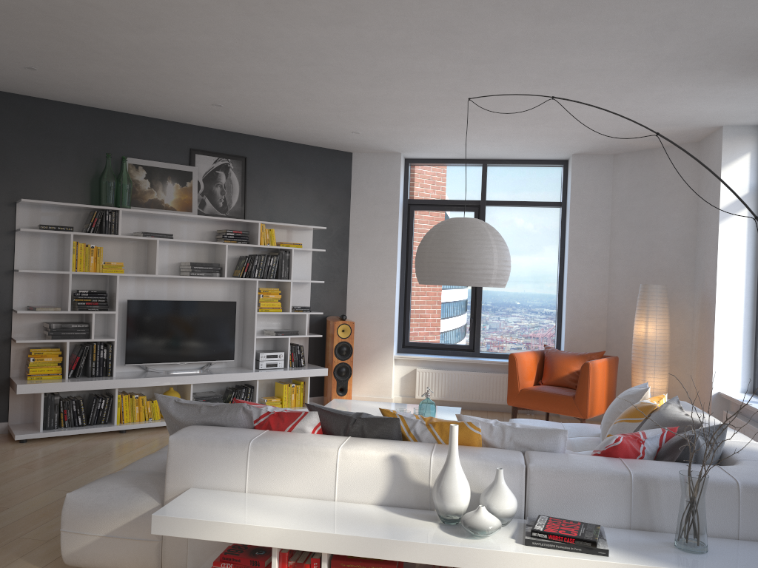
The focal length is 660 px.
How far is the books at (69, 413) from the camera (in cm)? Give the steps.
Endpoints: (69, 395), (69, 427)
Actual size: about 28.1 cm
Size in pixels = 427 - 395 = 32 px
Distance from the camera = focal length * actual size / size in pixels = 660 * 28.1 / 32 = 579.6 cm
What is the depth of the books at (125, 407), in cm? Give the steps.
Endpoints: (124, 392), (126, 423)
Actual size: about 28.8 cm
Size in pixels = sqrt((126 - 124)^2 + (423 - 392)^2) = 31 px
Distance from the camera = focal length * actual size / size in pixels = 660 * 28.8 / 31 = 613.2 cm
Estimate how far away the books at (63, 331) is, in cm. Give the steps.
Endpoints: (43, 330), (90, 330)
Actual size: about 41.8 cm
Size in pixels = 90 - 43 = 47 px
Distance from the camera = focal length * actual size / size in pixels = 660 * 41.8 / 47 = 587.0 cm
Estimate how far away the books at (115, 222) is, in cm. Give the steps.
Endpoints: (115, 210), (115, 234)
Actual size: about 22.1 cm
Size in pixels = 234 - 210 = 24 px
Distance from the camera = focal length * actual size / size in pixels = 660 * 22.1 / 24 = 607.8 cm
